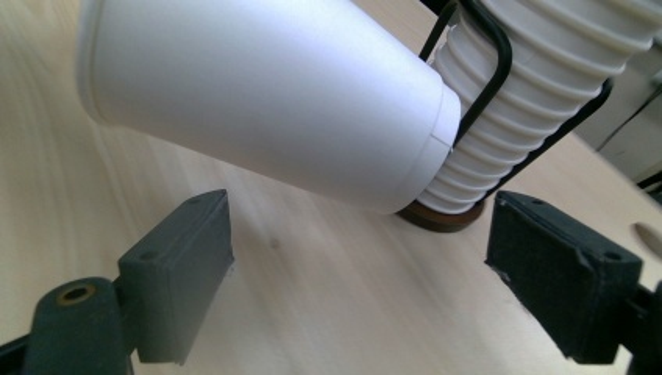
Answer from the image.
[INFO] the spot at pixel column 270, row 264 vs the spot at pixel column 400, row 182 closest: the spot at pixel column 400, row 182
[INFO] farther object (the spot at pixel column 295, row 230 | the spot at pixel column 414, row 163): the spot at pixel column 295, row 230
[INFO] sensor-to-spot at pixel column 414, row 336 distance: 0.190 m
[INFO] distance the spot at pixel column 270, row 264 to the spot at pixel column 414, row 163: 0.105 m
